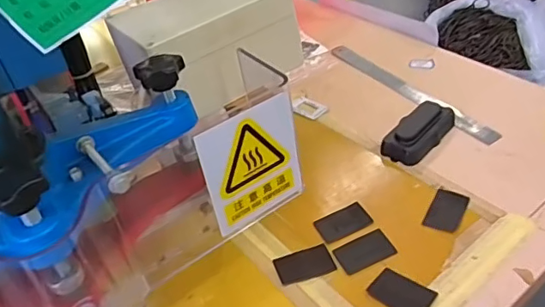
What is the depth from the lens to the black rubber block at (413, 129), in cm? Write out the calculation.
Edge pixels: (443, 106), (392, 161)
Physical span across the line of sight ~ 9.2 cm
Span in pixels = sqrt((443 - 392)**2 + (161 - 106)**2) = 75 px
Focal length ~ 510 px
Distance from the camera = focal length * physical span / span in pixels = 510 * 9.2 / 75 = 62.6 cm
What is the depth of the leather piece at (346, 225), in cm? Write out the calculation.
Edge pixels: (319, 234), (366, 211)
Physical span across the line of sight ~ 5.5 cm
Span in pixels = sqrt((366 - 319)**2 + (234 - 211)**2) = 52 px
Distance from the camera = focal length * physical span / span in pixels = 510 * 5.5 / 52 = 53.9 cm
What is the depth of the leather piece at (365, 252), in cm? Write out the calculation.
Edge pixels: (339, 264), (389, 240)
Physical span across the line of sight ~ 5.5 cm
Span in pixels = sqrt((389 - 339)**2 + (264 - 240)**2) = 55 px
Distance from the camera = focal length * physical span / span in pixels = 510 * 5.5 / 55 = 51.0 cm
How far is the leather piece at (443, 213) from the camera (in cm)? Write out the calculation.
Edge pixels: (454, 192), (438, 230)
Physical span across the line of sight ~ 4.4 cm
Span in pixels = sqrt((454 - 438)**2 + (230 - 192)**2) = 41 px
Distance from the camera = focal length * physical span / span in pixels = 510 * 4.4 / 41 = 54.7 cm
